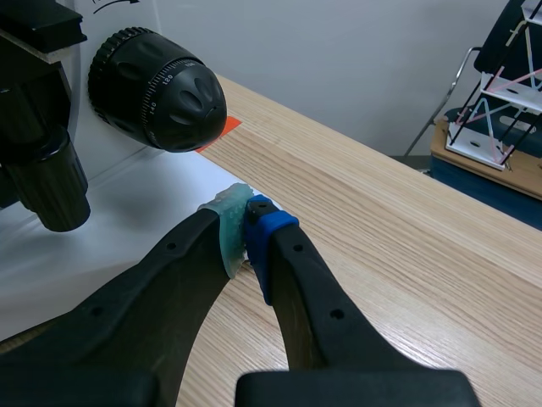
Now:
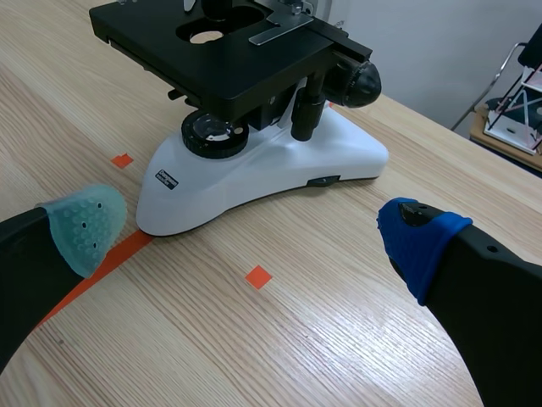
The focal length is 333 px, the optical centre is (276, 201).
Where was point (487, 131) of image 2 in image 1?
[449, 146]
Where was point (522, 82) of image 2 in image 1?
[482, 90]
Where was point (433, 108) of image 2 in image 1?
[390, 123]
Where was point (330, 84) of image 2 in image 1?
[116, 111]
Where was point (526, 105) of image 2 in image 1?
[488, 115]
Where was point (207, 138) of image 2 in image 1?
out of view
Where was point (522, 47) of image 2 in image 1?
[477, 52]
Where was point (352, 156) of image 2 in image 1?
hidden
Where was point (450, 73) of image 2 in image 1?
[404, 84]
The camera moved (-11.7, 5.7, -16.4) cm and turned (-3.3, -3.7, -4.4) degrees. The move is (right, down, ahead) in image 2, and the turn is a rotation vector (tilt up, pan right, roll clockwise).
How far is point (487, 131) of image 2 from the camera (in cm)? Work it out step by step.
In image 1: (449, 146)
Lens distortion: small
With the camera's turn undone = (449, 146) rotated by (3.3, 3.7, 4.4) degrees = (484, 139)
Shift in y = 139 - 131 = 8 px, too small to triangulate
Estimated depth ≈ 103.4 cm
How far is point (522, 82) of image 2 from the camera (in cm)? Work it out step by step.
In image 1: (482, 90)
Lens distortion: too large to triangulate
Estimated depth ≈ 90.7 cm
